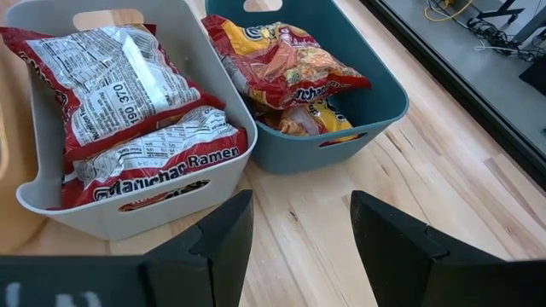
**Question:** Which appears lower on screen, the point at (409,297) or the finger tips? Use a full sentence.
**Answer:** The point at (409,297) is lower in the picture.

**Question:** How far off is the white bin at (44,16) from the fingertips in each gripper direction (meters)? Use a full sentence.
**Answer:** To land the fingertips on the white bin at (44,16), translate the gripper 0.213m left, 0.085m up and 0.171m forward.

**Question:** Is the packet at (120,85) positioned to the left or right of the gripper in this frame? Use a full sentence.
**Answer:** Relative to the end effector, the packet at (120,85) falls on the left.

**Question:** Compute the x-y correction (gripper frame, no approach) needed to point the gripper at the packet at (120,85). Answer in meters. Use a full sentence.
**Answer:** The in-plane displacement from the gripper axis to the packet at (120,85) amounts to 0.123m left and 0.033m up.

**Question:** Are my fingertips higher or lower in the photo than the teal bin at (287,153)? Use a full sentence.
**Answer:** The fingertips are lower in the photo.

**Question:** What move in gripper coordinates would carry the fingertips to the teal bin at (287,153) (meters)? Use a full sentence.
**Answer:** The fingertips will meet the teal bin at (287,153) after a gripper-frame move of 0.003m left, 0.022m down and 0.116m forward.

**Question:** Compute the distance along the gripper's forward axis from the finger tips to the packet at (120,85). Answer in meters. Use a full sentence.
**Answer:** The approach-axis offset between the TCP and the packet at (120,85) is 0.107m.

